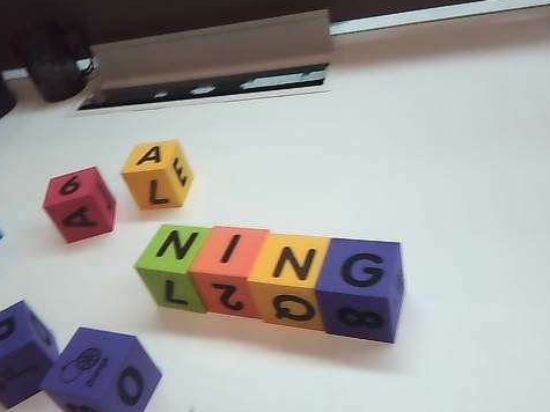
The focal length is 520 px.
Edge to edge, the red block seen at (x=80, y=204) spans 70 millimetres.
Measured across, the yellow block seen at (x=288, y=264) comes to 50 millimetres.
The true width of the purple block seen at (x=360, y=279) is 64 millimetres.
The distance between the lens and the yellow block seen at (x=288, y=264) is 388 millimetres.
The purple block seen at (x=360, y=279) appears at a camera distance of 360 millimetres.
